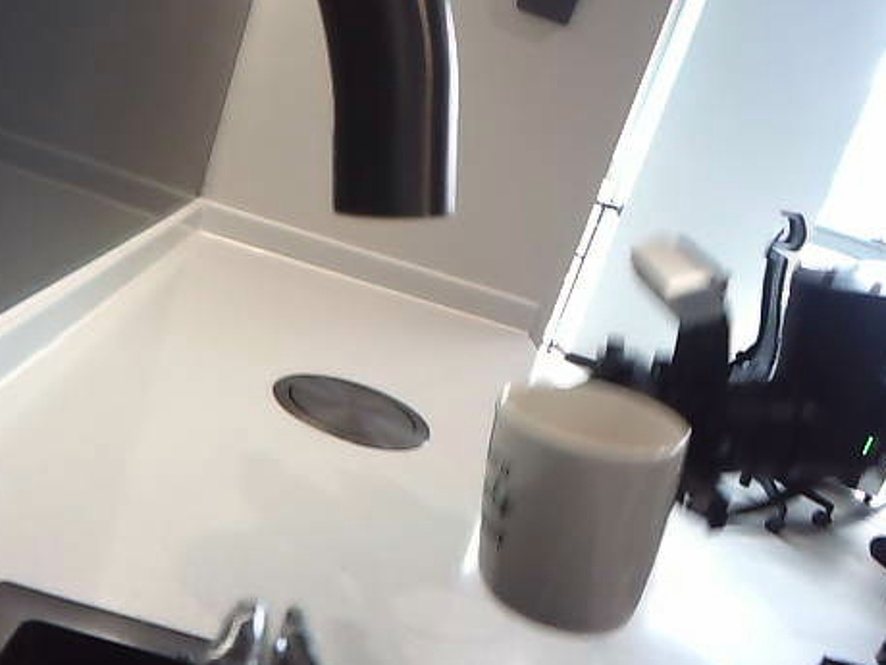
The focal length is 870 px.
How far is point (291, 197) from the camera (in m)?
1.398
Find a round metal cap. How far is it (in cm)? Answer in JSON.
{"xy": [353, 409], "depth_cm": 89.8}
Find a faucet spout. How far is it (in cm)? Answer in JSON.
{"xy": [380, 18], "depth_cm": 14.6}
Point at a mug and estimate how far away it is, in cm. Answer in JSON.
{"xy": [578, 504], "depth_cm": 37.5}
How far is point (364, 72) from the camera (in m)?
0.148
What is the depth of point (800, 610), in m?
2.824
